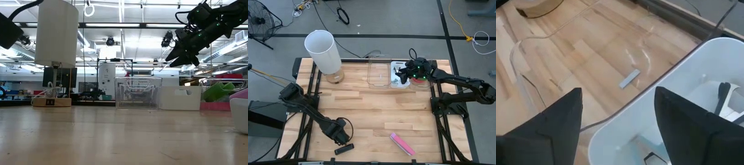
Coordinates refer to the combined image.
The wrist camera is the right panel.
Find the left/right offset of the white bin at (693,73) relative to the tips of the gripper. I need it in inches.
4.0 in right

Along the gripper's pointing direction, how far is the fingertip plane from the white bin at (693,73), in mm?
121 mm

